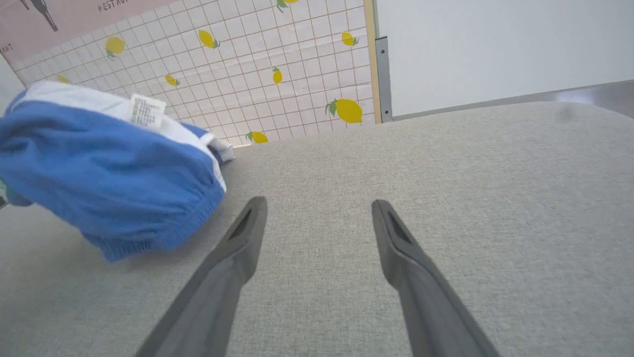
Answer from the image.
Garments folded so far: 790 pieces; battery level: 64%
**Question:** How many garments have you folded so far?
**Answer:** I have folded 790 pieces so far.

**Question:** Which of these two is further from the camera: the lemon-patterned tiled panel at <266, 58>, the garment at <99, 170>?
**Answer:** The lemon-patterned tiled panel is the more distant one.

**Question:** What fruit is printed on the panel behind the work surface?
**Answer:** Yellow lemons

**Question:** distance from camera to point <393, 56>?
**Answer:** 91.5 cm or so.

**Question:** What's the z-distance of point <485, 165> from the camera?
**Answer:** About 25.7 cm.

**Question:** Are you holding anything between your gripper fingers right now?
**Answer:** No, there is nothing between my gripper fingers.

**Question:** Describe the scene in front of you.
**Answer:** My two dark gripper fingers are open above a plain grey surface. A bunched-up blue and white piece of fabric with a white tag is on the left. Behind the surface are a panel with a grid and fruit print and, to its right, a plain white panel.

